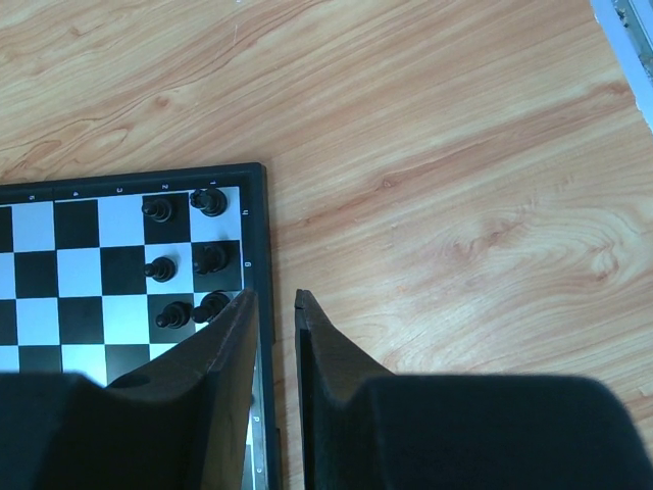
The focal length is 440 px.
whats the distance to the board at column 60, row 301 from the gripper fingers
A) 37 centimeters B) 68 centimeters C) 21 centimeters
Answer:
C
sideways offset the black pawn at column 208, row 199 vs gripper
A) left: 4 centimeters B) right: 4 centimeters
Answer:
A
If the gripper moves 20 centimeters in the direction it points, is it still short of the black pawn at column 208, row 199, or not?
A) No B) Yes
Answer:
A
